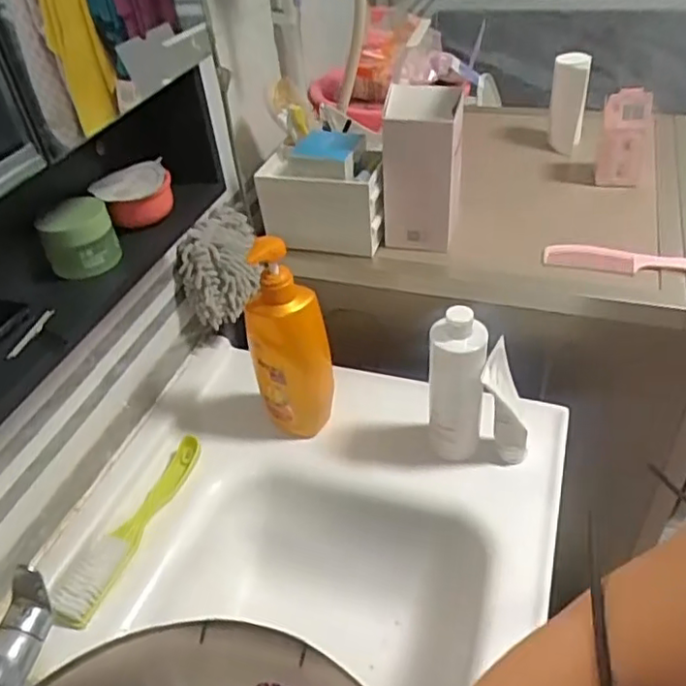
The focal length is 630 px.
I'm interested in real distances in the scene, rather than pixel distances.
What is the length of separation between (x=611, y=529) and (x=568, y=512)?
0.06 m

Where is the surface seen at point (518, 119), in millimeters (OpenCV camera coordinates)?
(305, -387, 1098)

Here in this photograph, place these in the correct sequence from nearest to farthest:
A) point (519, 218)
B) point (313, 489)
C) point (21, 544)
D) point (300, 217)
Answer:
1. point (21, 544)
2. point (313, 489)
3. point (300, 217)
4. point (519, 218)

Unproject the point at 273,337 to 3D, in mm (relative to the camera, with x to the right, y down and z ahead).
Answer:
(-75, -6, 686)

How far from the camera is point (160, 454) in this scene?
2.610ft

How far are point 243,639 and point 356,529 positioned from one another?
0.726 ft

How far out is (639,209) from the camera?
958mm

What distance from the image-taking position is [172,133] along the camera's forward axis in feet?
2.12

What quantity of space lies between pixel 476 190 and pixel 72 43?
1890mm

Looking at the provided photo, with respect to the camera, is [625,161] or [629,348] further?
[625,161]

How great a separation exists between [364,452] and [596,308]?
1.088ft

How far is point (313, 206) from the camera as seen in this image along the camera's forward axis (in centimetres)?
82.6

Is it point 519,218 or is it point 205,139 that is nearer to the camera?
point 205,139

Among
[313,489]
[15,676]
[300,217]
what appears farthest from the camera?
[300,217]

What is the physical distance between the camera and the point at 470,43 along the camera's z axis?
1.77 m

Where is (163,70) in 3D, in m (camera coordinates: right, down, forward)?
(-0.238, -0.362, 0.840)

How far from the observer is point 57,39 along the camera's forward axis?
7.465ft

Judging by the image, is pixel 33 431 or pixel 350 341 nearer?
pixel 33 431

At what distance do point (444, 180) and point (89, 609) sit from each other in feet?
2.12

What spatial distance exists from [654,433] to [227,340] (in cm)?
59.4

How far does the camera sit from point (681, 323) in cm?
74.3

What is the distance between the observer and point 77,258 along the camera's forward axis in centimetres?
56.5

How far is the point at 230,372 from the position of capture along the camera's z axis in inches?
35.78
